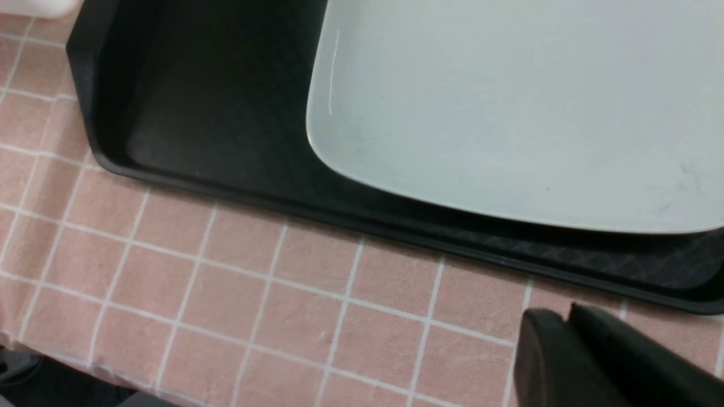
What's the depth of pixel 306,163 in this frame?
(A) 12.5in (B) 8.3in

(A)

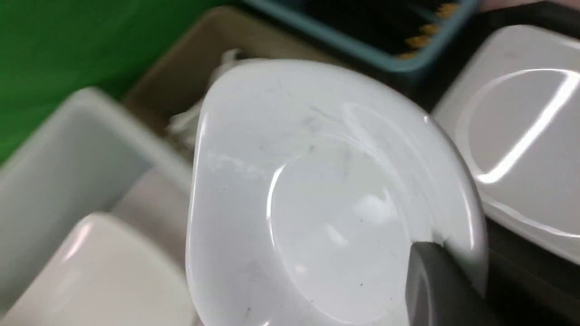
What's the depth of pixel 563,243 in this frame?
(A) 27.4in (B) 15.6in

(B)

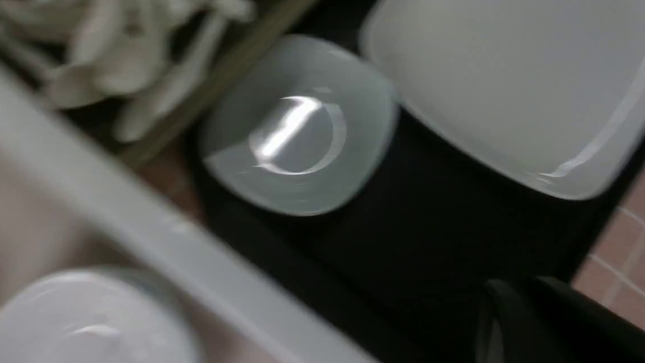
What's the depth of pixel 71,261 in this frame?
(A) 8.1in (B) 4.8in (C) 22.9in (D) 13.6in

(D)

